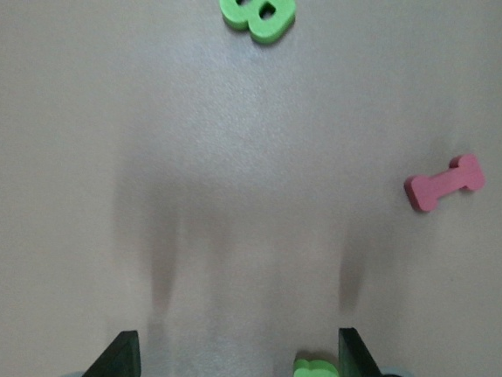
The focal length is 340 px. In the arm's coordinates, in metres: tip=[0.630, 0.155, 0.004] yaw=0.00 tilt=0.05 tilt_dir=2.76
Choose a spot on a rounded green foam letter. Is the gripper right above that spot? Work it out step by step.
Rounded green foam letter: pixel (257, 16)
Where the gripper would land: (241, 328)
Gap right in the image ~ 0.011 m
Gap up in the image ~ 0.147 m
Image right, in the arm's axes = (cos(yaw), sin(yaw)) = (cos(0.00), sin(0.00)) = (1.000, 0.000)
Image up, in the arm's axes = (-sin(yaw), cos(yaw)) = (0.000, 1.000)
Move = gap right * image right + gap up * image up = 0.011 * (1.000, 0.000) + 0.147 * (0.000, 1.000) = (0.011, 0.147) m
New position = tip + move = (0.630, 0.155) + (0.011, 0.147) = (0.641, 0.302) m
Distance to move = sqrt(0.011**2 + 0.147**2) = 0.147 m
Lined up (within 0.02 m)? 0.147 >= 0.02, so no
